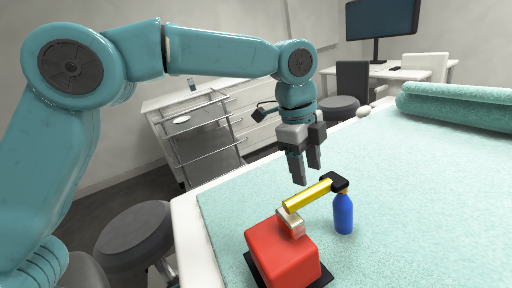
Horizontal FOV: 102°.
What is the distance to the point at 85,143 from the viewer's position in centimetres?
26.3

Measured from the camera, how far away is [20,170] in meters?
0.24

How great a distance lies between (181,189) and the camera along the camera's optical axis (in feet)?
7.92

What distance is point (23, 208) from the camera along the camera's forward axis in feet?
0.80

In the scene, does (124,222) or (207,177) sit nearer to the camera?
(124,222)

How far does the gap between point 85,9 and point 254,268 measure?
9.926ft

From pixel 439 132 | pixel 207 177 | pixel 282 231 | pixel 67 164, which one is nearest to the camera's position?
pixel 67 164

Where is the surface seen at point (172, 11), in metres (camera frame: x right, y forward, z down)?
(-1.023, 2.545, -1.623)

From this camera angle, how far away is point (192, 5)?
2.61 m

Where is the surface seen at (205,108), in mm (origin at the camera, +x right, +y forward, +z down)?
(-510, 2098, -358)

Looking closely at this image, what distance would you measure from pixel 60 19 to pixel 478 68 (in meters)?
4.92

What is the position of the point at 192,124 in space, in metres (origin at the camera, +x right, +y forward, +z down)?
(-0.528, 1.727, -0.162)

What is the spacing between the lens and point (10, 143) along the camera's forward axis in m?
0.23

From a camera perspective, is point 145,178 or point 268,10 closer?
point 145,178

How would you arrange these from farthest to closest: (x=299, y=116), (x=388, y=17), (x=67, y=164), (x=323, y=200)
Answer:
(x=388, y=17), (x=323, y=200), (x=299, y=116), (x=67, y=164)

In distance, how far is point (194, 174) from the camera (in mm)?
2031

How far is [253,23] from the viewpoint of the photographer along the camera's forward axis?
2.99m

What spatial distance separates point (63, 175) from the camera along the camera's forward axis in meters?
0.25

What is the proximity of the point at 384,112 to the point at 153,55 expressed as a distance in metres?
1.39

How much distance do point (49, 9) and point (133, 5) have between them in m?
0.78

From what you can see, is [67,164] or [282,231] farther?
[282,231]

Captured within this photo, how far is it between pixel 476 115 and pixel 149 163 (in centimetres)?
327.5

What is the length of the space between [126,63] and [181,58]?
0.06m
